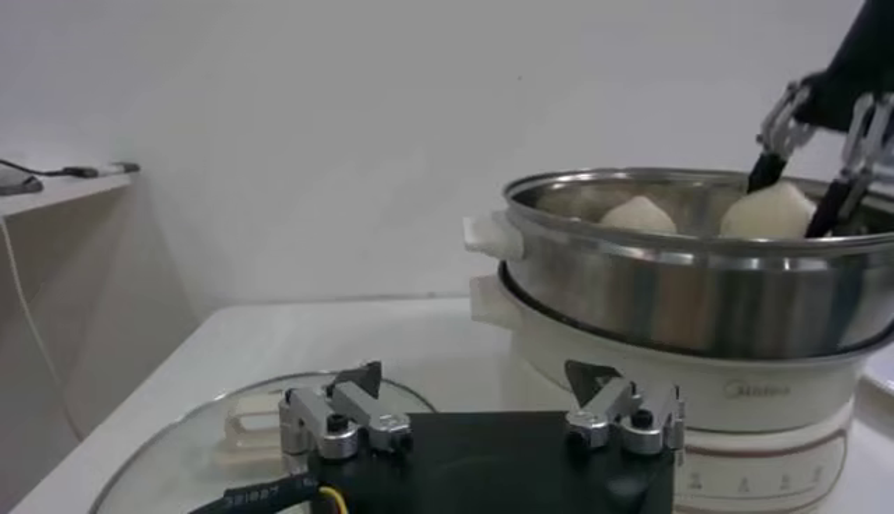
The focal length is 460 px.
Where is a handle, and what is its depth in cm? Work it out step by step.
Position in the image: (492, 236)
Opposite edges: (464, 236), (521, 236)
Apparent span = 521 - 464 = 57 px
Real span ≈ 4.5 cm
Depth = focal length · real span / apparent span = 460 · 4.5 / 57 = 36.3 cm
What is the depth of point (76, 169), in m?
0.580
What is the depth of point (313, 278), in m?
0.713
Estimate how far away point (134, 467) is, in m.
0.394
